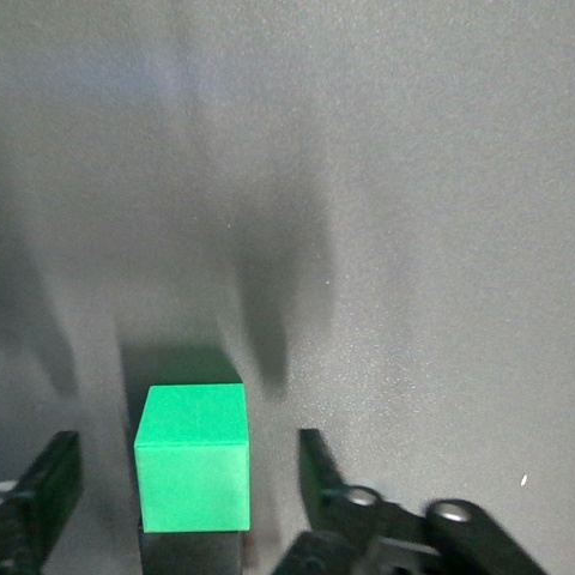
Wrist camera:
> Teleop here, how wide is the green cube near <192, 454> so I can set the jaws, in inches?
Approximately 1.3in.
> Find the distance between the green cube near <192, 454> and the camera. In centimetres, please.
I'd estimate 13.3cm.
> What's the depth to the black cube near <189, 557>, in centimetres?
About 14.9cm.
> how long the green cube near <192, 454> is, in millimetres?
close to 47mm
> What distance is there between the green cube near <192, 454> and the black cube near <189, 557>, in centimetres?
My estimate is 4.3cm.
